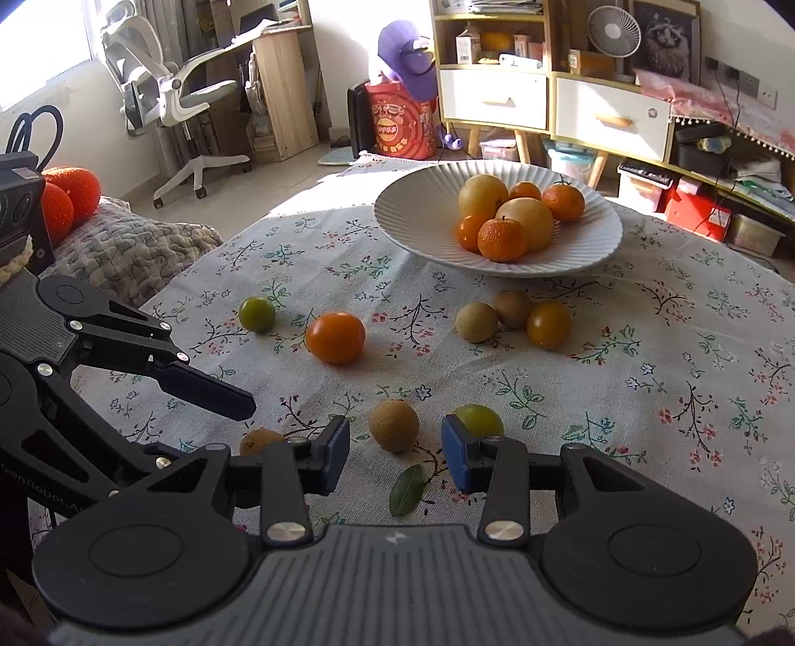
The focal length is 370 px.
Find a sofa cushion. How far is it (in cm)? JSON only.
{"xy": [124, 248], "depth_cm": 32.8}
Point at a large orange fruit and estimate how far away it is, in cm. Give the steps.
Pixel: (334, 336)
Endpoints: (305, 338), (365, 338)
Size in the image = 365 - 305 = 60 px
Real size ≈ 3.7 cm
Distance from the camera = focal length * real size / size in the image = 370 * 3.7 / 60 = 22.8 cm
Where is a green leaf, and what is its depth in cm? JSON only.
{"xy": [407, 489], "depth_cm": 16.6}
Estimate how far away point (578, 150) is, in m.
0.974
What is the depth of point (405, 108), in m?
1.191
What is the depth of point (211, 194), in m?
1.479
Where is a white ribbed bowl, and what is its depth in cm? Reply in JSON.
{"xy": [587, 259], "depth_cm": 22.0}
